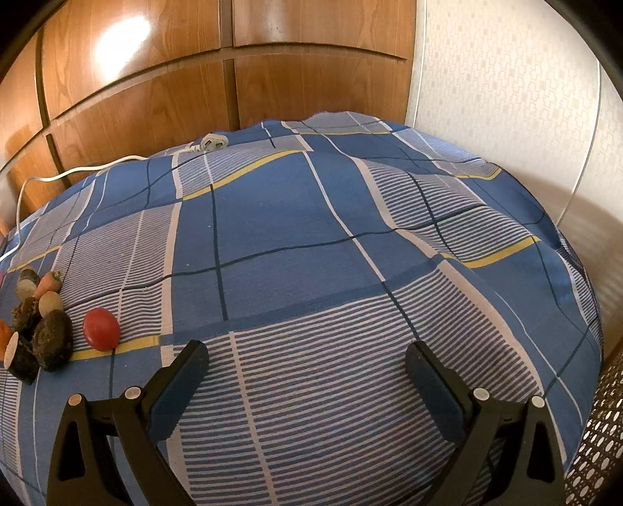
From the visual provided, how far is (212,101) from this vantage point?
311mm

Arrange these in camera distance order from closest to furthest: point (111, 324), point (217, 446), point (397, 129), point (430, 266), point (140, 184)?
point (217, 446)
point (111, 324)
point (430, 266)
point (140, 184)
point (397, 129)

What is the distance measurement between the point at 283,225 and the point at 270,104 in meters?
0.324

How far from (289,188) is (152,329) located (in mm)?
150

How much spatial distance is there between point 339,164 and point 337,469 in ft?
0.681

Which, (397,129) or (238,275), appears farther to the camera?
(397,129)

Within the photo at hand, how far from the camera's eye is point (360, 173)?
0.604ft

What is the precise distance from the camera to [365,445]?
0.255ft

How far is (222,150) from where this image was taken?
21.5 cm

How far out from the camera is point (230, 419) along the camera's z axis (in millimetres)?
85

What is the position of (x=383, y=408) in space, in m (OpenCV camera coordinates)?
(0.034, 0.060, 0.089)

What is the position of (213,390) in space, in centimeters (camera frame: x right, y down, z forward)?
(-4.2, 5.4, 9.4)

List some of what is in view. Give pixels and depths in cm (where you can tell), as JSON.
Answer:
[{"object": "carrot", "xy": [49, 283]}, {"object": "white wall", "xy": [506, 78]}, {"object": "red fruit", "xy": [101, 329]}, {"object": "plug", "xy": [210, 144], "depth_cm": 26.0}]

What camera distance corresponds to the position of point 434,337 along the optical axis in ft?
0.360

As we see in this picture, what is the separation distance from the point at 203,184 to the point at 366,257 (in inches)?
6.74

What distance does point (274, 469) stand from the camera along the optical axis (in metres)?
0.070

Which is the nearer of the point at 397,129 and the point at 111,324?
the point at 111,324

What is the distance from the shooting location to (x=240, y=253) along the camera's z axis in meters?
0.155
